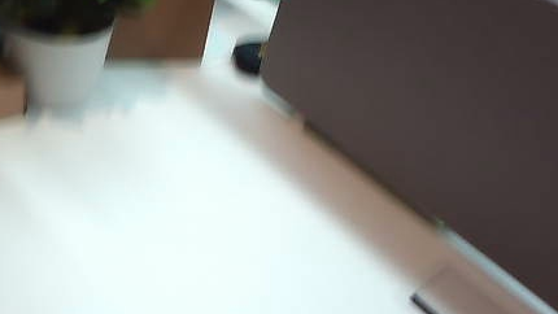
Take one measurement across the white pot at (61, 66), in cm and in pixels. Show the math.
Actual size ≈ 11.9 cm
Edge pixels: (15, 67), (103, 66)
Size in the image = sqrt((103 - 15)^2 + (67 - 66)^2) = 88 px
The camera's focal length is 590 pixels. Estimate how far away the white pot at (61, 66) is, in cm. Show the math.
Depth = focal length * actual size / size in the image = 590 * 11.9 / 88 = 79.8 cm
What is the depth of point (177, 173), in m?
0.802
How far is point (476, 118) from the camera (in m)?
0.687
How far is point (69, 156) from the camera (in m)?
0.787
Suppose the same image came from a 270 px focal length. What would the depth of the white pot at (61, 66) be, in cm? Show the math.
Depth = focal length * actual size / size in the image = 270 * 11.9 / 88 = 36.5 cm
